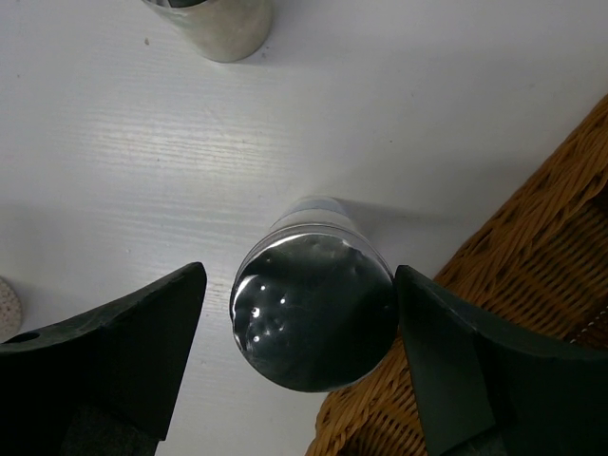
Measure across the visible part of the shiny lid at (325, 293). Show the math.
Real size ≈ 5.6 cm
Edges: (243, 356), (378, 253)
Size in the image = √((378 − 243)² + (356 − 253)²) = 170 px
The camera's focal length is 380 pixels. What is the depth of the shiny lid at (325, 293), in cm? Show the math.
Depth = focal length × real size / size in the image = 380 × 5.6 / 170 = 12.5 cm
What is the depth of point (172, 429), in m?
0.295
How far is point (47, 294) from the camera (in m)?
0.280
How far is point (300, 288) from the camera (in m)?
0.119
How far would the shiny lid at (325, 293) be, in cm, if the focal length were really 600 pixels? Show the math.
Depth = focal length × real size / size in the image = 600 × 5.6 / 170 = 19.8 cm
